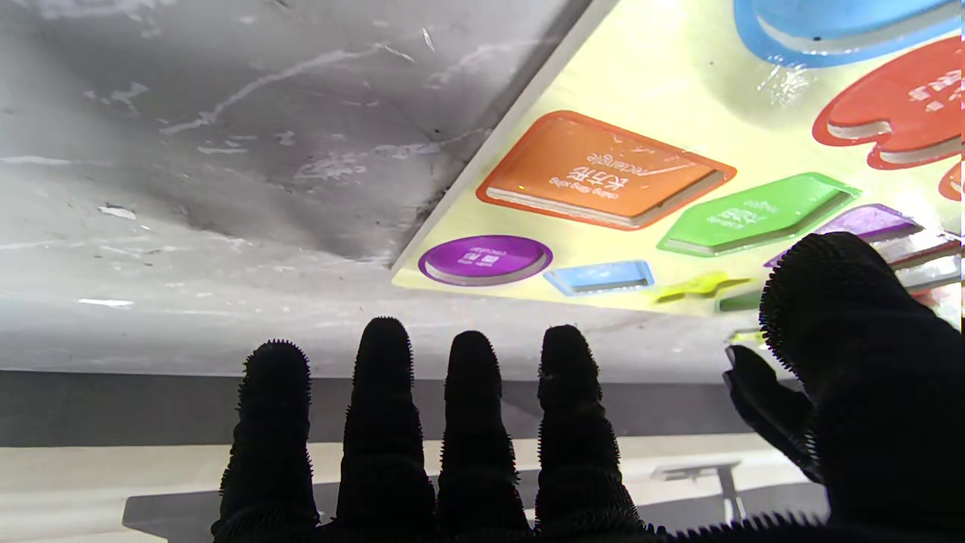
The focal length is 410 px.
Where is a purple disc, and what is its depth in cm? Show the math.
Position in the image: (480, 261)
Opposite edges: (419, 260), (550, 260)
Apparent size = 550 - 419 = 131 px
Real size ~ 5.0 cm
Depth = focal length * real size / apparent size = 410 * 5.0 / 131 = 15.6 cm
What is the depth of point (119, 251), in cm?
14.1
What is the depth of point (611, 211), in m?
0.125
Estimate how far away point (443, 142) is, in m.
0.097
